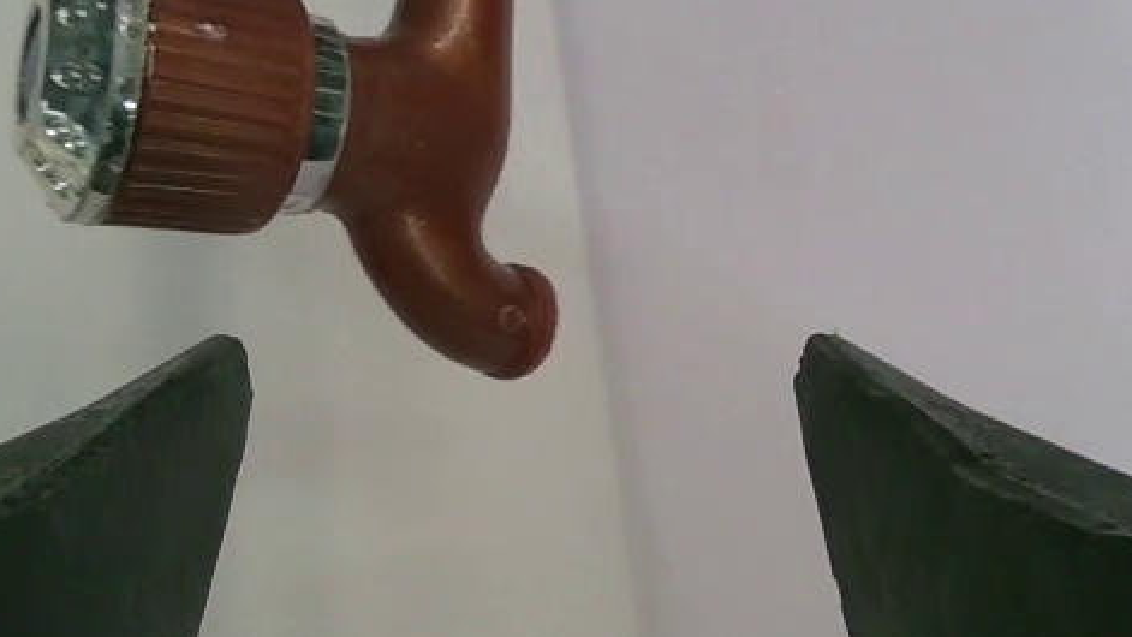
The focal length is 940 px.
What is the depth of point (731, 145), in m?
0.796
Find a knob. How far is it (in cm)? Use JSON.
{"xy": [181, 104], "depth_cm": 12.1}
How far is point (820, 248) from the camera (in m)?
0.744
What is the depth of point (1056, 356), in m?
0.651
